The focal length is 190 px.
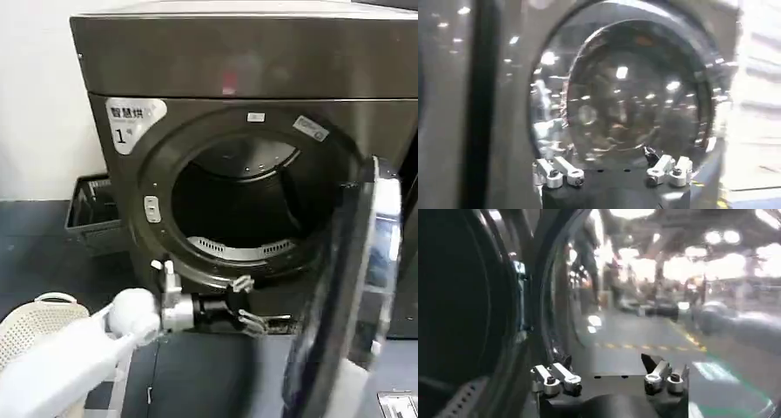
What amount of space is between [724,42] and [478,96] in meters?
0.617

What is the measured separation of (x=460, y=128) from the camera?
31.1 cm

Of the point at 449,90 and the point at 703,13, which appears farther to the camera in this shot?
the point at 703,13

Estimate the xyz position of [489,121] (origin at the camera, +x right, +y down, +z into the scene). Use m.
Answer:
(-0.200, 0.024, 0.332)

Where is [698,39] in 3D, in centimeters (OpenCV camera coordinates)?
(24.3, -17.4, 46.8)

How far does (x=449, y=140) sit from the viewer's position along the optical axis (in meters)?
0.305

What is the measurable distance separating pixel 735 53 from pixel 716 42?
0.085m

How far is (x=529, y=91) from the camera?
13.43 inches

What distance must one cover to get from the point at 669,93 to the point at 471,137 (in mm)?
427

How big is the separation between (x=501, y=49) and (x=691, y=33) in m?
0.429

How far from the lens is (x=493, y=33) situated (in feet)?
1.037

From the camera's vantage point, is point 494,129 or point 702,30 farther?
point 702,30

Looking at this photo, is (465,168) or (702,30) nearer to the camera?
(465,168)

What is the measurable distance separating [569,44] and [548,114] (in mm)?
138

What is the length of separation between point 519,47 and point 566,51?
0.272 feet

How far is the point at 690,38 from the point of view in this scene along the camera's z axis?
0.457 metres

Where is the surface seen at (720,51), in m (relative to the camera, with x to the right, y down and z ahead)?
(0.334, -0.158, 0.520)

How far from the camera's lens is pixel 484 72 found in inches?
12.74

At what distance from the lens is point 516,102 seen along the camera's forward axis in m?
0.336

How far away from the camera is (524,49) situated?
1.079ft

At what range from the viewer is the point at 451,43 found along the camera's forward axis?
0.292 metres
